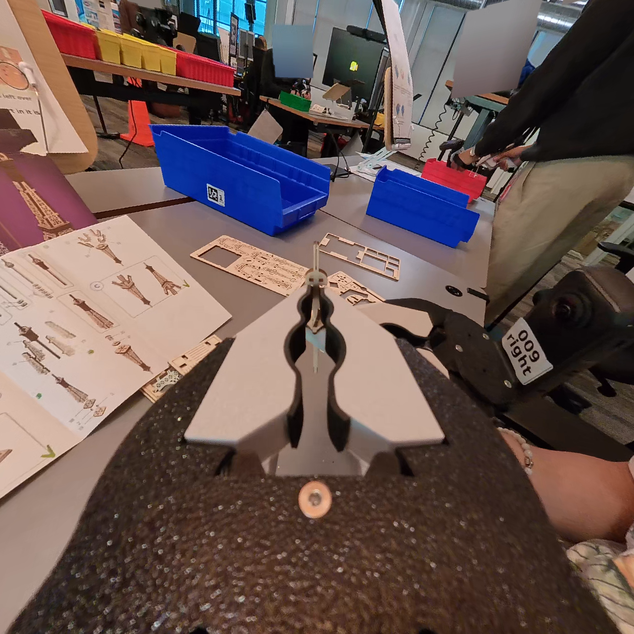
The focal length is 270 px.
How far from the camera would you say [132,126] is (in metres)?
2.649

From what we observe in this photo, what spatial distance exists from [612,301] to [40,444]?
0.357 meters

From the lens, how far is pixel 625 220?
3.185 meters

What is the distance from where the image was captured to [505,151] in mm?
930

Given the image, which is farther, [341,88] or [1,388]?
[341,88]

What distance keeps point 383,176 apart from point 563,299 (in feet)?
2.584

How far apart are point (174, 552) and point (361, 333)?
0.076 metres

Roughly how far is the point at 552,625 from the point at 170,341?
28.9 centimetres

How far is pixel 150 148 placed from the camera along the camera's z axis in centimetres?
276.4

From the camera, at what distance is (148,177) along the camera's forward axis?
553mm

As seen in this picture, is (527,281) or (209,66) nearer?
(527,281)

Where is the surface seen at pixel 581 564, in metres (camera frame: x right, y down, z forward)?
(0.206, 0.193, 0.208)

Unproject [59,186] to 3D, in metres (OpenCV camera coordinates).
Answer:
(-0.258, -0.131, 0.267)

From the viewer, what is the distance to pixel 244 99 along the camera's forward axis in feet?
14.638

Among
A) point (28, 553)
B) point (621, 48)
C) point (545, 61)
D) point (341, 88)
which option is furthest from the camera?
point (341, 88)

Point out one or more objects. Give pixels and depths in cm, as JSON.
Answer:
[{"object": "person", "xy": [566, 137], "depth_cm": 76.0}, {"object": "spire", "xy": [315, 261], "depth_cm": 14.6}, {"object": "open instruction booklet", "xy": [86, 308], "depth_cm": 23.7}]

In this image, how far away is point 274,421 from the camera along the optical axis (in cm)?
6.8

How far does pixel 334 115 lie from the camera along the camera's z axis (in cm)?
341.1
